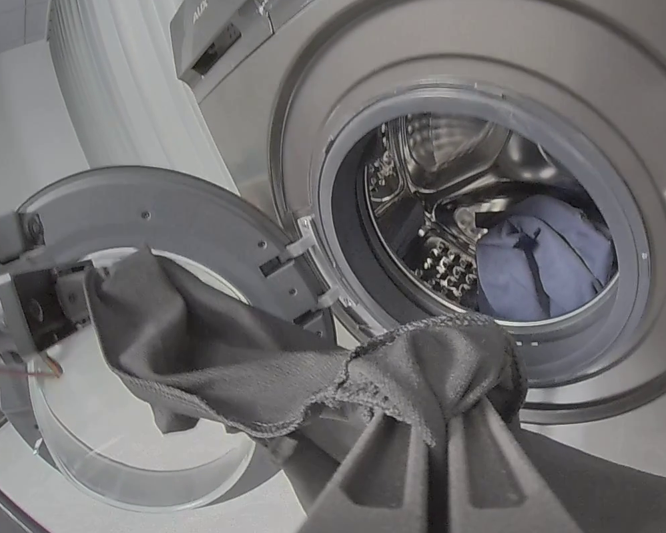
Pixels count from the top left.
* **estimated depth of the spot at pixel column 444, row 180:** 58.0 centimetres
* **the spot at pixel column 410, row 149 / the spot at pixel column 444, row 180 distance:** 8.9 centimetres
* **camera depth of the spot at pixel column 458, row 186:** 56.9 centimetres
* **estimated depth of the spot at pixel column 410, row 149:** 60.7 centimetres
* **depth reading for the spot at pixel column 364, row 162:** 36.1 centimetres
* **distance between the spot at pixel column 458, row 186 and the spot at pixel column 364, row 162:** 27.9 centimetres
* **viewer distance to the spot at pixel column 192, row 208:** 37.0 centimetres
